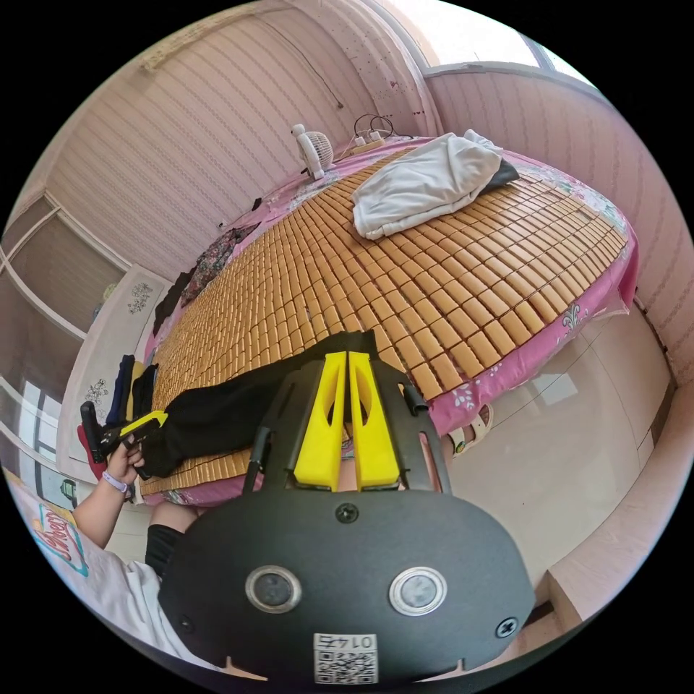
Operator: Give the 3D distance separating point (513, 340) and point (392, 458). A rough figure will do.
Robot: 21 centimeters
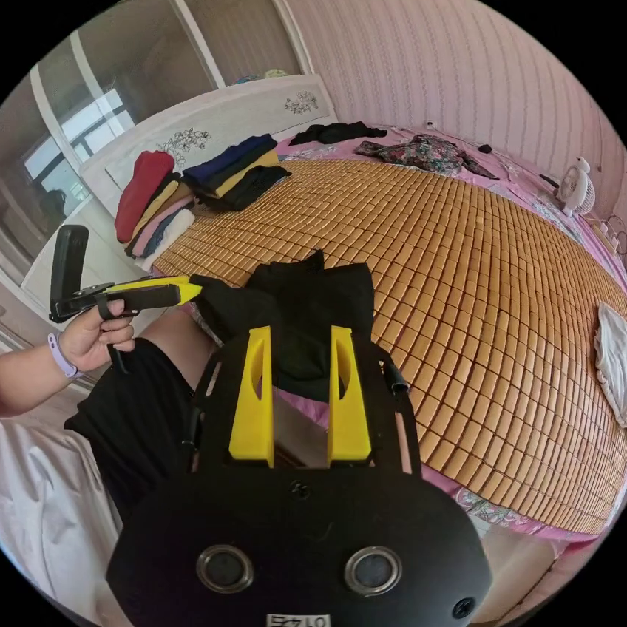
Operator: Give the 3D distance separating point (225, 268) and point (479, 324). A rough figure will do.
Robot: 56 centimeters
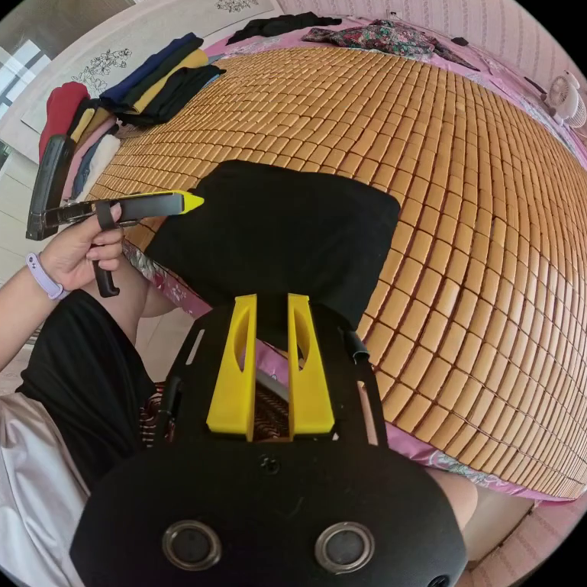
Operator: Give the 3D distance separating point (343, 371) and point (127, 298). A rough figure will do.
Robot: 43 centimeters
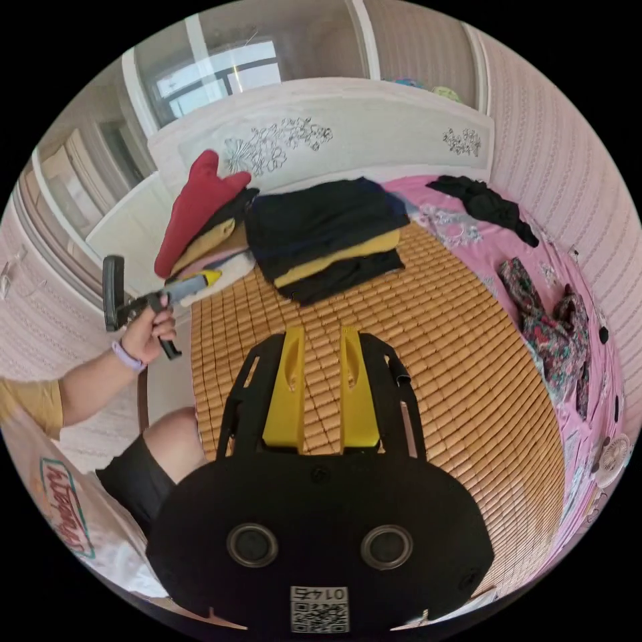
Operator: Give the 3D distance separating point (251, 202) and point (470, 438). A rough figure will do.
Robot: 77 centimeters
